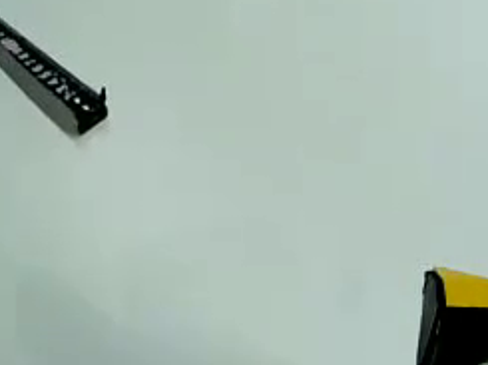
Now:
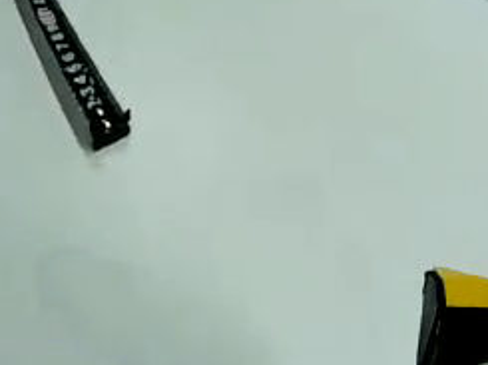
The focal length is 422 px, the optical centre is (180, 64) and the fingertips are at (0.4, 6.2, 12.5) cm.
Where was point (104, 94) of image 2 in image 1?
[78, 86]
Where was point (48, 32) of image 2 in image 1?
[15, 54]
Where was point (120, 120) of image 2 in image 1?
[97, 102]
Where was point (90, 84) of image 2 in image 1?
[63, 83]
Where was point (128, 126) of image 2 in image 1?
[104, 107]
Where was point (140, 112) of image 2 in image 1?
[111, 98]
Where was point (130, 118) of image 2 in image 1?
[105, 99]
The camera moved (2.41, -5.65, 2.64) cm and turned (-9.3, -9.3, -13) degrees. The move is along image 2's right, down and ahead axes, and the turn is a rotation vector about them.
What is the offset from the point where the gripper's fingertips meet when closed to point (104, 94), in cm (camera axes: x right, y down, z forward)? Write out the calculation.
Same point in image 1: (78, 86)
Lens distortion: small
Corrected for the turn = (78, 86) rotated by (9.3, 9.3, 13) degrees = (153, 3)
Shift in y = 3 - 94 = -91 px
Pixels from centre = 3 - 64 = -61 px
Depth = (focal length * move down - pixels from centre * move ahead) / shift = (422 * (-5.65) - (-61) * 2.64) / (-91) = (-2384.3 - (-161.04)) / (-91) = -2223.26 / (-91) = 24.4 cm
Right of the camera = (x - centre x) * depth / focal length = (104 - 180) * 24.4 / 422 = -4.4 cm
Down from the camera = (y - centre y) * depth / focal length = (94 - 64) * 24.4 / 422 = 1.7 cm
Offset = (right, down, depth) - fingertips = (-4.4, 1.7, 24.4) - (0.4, 6.2, 12.5) = (-4.8, -4.5, 11.9) cm
Between the fingers? no
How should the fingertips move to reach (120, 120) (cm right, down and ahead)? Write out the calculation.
Same point in image 1: (97, 102)
Lens distortion: small
Corrected for the turn = (97, 102) rotated by (9.3, 9.3, 13) degrees = (167, 22)
Shift in y = 22 - 120 = -98 px
Pixels from centre = 22 - 64 = -42 px
Depth = (focal length * move down - pixels from centre * move ahead) / shift = (422 * (-5.65) - (-42) * 2.64) / (-98) = (-2384.3 - (-110.88)) / (-98) = -2273.42 / (-98) = 23.2 cm
Right of the camera = (x - centre x) * depth / focal length = (120 - 180) * 23.2 / 422 = -3.3 cm
Down from the camera = (y - centre y) * depth / focal length = (120 - 64) * 23.2 / 422 = 3.1 cm
Offset = (right, down, depth) - fingertips = (-3.3, 3.1, 23.2) - (0.4, 6.2, 12.5) = (-3.7, -3.1, 10.7) cm
Between the fingers? no
